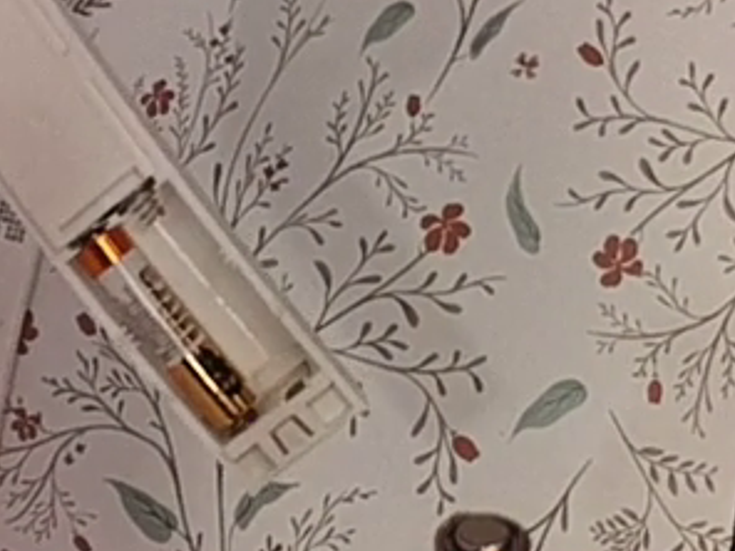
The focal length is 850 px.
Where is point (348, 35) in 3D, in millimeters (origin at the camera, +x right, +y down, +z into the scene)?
(-8, -91, 316)

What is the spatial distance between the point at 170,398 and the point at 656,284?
19.7 centimetres

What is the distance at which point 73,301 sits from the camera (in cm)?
31.3

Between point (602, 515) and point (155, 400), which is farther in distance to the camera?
point (155, 400)

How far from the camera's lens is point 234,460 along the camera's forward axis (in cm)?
15.8

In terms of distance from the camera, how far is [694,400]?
285mm

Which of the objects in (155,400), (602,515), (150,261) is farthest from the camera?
(155,400)

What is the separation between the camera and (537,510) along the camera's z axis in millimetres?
286

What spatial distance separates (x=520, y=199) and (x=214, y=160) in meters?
0.115

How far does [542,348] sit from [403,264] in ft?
0.189

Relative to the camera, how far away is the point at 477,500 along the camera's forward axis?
289 mm

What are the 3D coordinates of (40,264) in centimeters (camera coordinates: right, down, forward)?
(-12.8, -0.3, 31.6)

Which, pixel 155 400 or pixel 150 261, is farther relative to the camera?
pixel 155 400

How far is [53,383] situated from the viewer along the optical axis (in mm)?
309

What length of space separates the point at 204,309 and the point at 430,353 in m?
0.151

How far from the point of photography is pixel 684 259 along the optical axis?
0.292 metres

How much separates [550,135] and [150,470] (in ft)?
0.630

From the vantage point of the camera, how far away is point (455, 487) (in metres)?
0.290

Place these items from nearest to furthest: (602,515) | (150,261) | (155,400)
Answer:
(150,261) → (602,515) → (155,400)

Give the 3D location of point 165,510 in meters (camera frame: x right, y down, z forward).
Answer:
(-0.075, 0.086, 0.299)

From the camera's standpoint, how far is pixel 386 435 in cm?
29.5

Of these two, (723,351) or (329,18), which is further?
(329,18)

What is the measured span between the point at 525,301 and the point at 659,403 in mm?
61
